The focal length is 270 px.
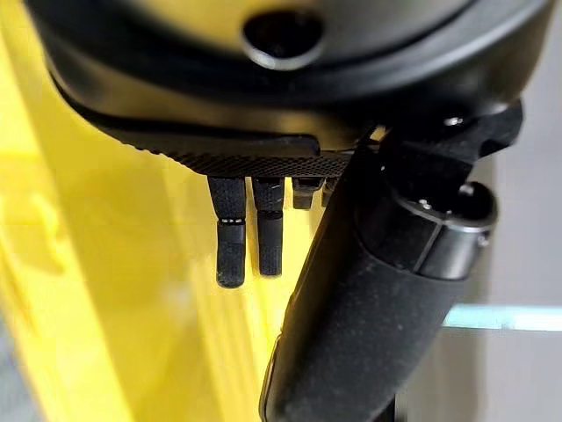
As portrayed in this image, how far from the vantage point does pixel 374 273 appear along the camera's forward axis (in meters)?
0.068

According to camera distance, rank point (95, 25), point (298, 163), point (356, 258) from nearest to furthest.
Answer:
1. point (95, 25)
2. point (356, 258)
3. point (298, 163)

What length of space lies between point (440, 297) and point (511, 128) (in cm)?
4.5

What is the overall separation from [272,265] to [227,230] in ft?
0.198

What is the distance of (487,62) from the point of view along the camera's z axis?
5.3 cm

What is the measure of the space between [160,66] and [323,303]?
0.067 metres

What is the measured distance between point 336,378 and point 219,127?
77 millimetres

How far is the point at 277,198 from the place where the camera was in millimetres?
152

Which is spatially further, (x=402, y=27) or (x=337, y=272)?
(x=337, y=272)

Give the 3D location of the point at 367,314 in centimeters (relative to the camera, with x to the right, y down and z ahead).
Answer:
(2.0, 2.5, 7.3)

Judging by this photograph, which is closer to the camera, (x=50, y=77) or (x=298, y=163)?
(x=50, y=77)

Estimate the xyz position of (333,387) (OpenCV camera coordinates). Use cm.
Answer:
(1.2, 5.0, 8.1)

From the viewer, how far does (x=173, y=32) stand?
0.046 meters

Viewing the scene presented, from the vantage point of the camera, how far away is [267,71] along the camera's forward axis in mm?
54

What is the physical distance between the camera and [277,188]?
14.1 centimetres

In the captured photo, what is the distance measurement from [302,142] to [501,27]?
0.044 metres

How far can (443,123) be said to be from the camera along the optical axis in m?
0.062

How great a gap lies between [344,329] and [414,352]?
0.76 inches

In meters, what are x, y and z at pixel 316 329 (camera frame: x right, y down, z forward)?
(0.007, 0.032, 0.079)

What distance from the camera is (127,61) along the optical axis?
48 millimetres

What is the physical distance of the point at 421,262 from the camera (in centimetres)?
6.3

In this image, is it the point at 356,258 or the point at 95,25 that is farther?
the point at 356,258

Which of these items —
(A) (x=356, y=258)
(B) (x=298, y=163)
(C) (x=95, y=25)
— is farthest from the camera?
(B) (x=298, y=163)
